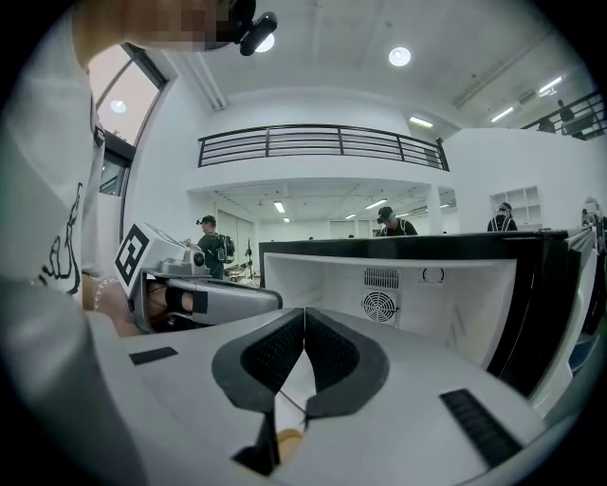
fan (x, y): (379, 307)
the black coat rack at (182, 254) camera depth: not in this picture
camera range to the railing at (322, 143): 2.7 meters
